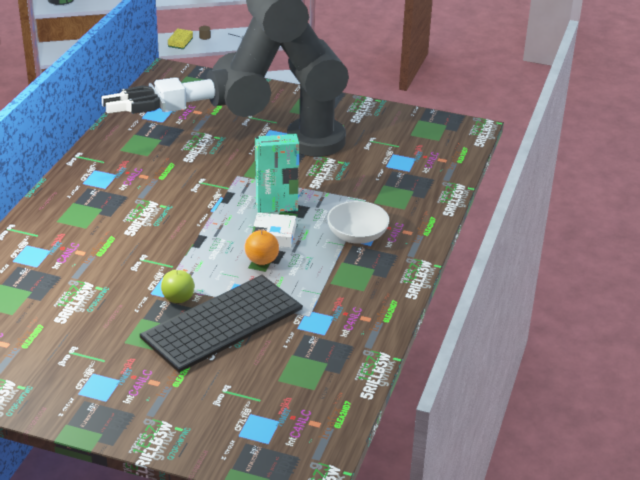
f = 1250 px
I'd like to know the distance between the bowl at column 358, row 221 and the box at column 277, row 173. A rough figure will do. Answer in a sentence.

The distance is about 0.2 m.

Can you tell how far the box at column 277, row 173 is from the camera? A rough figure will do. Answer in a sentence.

That's 2.7 m.

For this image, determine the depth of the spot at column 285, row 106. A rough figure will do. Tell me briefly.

3.2 m or so.

